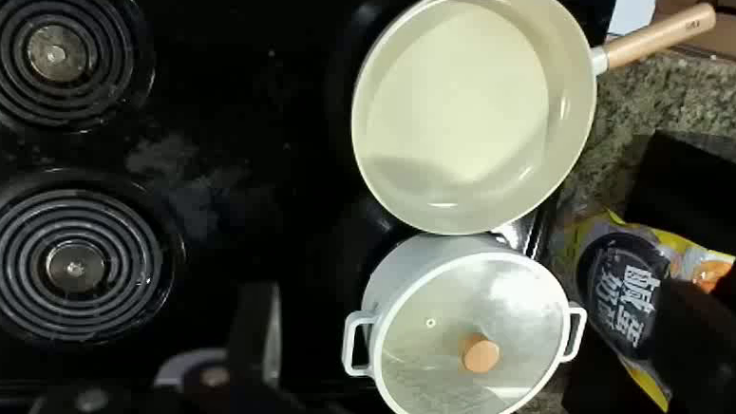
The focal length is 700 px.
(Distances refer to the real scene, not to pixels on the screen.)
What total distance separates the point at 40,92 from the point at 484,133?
1.637ft

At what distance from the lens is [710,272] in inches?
30.22

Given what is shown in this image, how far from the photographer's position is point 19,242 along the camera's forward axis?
754 mm

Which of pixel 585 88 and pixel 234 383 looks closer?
pixel 234 383

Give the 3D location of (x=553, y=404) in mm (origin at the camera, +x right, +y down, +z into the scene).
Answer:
(299, 321, 1125)

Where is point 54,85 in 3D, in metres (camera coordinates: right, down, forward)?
(-0.322, -0.124, 0.711)

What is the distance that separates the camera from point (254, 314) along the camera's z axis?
5.42 inches

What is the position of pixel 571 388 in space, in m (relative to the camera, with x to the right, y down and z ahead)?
(0.321, 0.289, 1.103)

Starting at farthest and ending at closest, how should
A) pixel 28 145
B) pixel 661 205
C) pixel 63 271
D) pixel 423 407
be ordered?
pixel 661 205 → pixel 423 407 → pixel 63 271 → pixel 28 145

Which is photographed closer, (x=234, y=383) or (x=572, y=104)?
(x=234, y=383)

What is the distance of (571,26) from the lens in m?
0.781

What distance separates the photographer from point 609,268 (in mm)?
888

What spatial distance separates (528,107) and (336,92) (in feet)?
0.770

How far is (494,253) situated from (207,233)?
0.335 metres

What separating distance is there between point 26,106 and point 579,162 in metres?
0.707

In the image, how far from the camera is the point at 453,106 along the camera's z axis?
2.717 feet

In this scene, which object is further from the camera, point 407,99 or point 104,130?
point 407,99

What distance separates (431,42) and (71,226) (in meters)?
0.450

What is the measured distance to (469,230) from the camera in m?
0.843

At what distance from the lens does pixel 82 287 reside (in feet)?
2.595

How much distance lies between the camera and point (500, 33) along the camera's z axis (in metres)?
0.801

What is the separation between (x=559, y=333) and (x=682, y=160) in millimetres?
289

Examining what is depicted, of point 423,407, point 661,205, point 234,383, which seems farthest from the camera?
point 661,205
